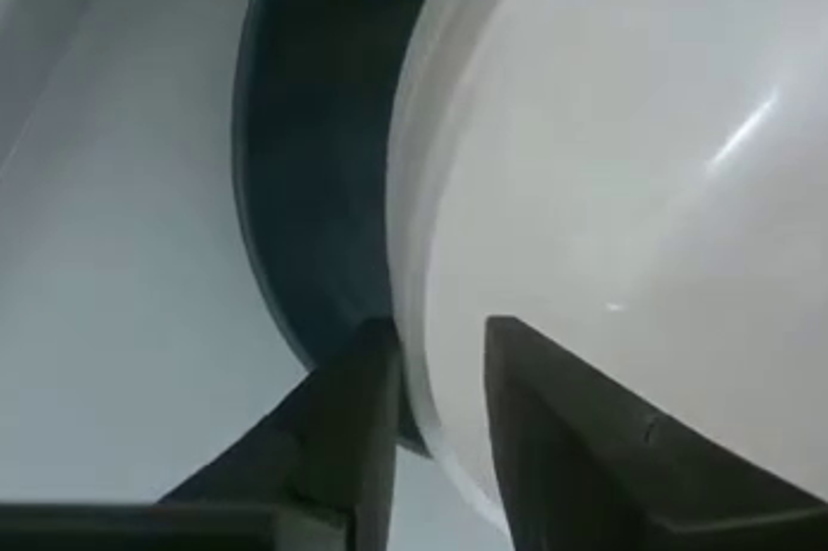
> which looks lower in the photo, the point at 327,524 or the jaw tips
In the photo, the point at 327,524 appears lower than the jaw tips.
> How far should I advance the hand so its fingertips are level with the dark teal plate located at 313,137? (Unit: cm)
3.2 centimeters in the pointing direction.
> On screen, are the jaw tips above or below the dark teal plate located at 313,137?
The jaw tips appear below the dark teal plate located at 313,137 in the picture.
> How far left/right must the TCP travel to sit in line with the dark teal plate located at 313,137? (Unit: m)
Roughly 0.019 meters left.
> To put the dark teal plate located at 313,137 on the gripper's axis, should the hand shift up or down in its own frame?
It's up in the gripper's frame.
